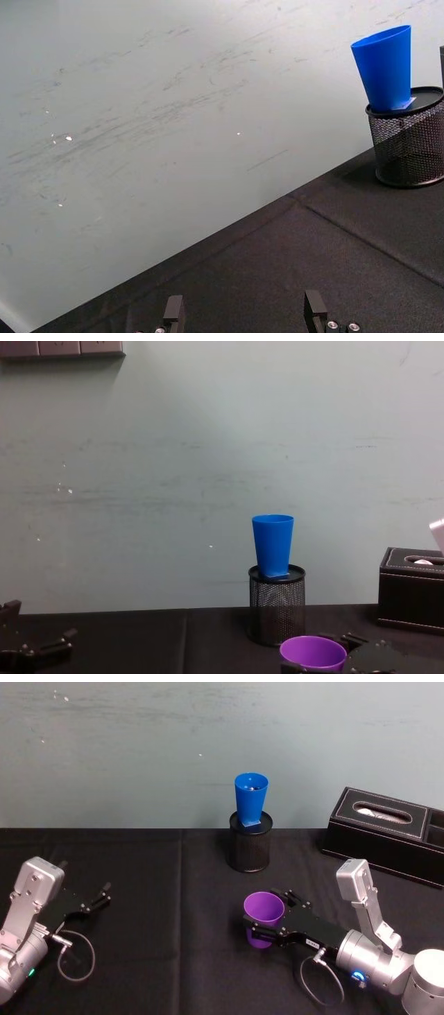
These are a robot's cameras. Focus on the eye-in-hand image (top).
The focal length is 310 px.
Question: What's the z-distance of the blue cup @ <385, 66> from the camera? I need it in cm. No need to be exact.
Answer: 34 cm

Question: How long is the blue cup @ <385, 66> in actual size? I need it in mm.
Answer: 95 mm

